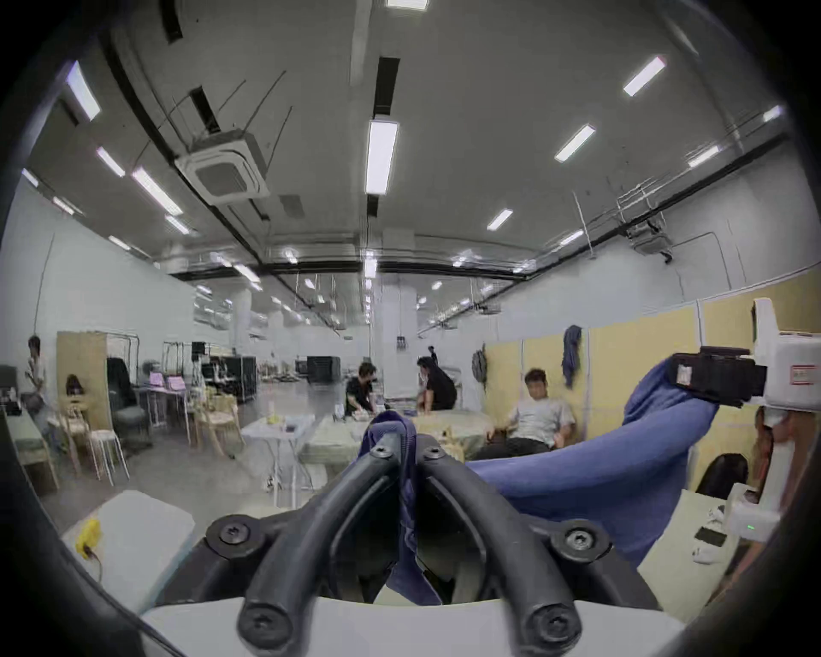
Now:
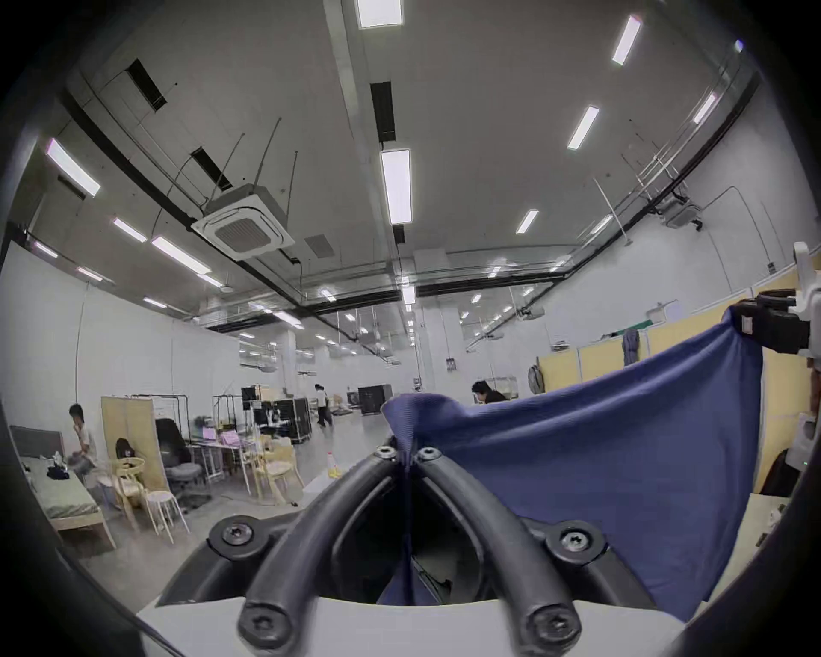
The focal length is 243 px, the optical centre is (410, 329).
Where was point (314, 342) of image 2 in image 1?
[270, 305]
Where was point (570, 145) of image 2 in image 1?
[557, 156]
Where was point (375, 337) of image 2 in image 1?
[331, 307]
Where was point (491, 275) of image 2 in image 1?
[456, 263]
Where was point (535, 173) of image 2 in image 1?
[517, 175]
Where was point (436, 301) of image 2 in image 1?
[396, 281]
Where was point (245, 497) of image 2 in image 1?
[185, 447]
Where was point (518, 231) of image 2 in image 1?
[489, 227]
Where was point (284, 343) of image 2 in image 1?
[239, 301]
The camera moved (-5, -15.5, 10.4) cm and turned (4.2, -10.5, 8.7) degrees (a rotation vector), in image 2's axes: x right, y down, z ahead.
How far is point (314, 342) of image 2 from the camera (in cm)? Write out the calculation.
In image 1: (270, 305)
Lens distortion: too large to triangulate
Depth ≈ 772.7 cm
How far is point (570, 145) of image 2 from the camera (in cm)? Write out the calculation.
In image 1: (557, 156)
Lens distortion: too large to triangulate
Depth ≈ 334.8 cm
